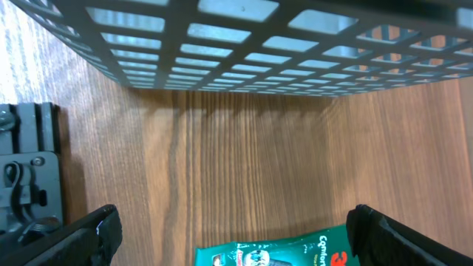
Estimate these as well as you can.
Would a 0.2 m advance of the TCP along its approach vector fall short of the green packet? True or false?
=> false
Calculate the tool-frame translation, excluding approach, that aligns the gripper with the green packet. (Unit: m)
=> right: 0.119, down: 0.228
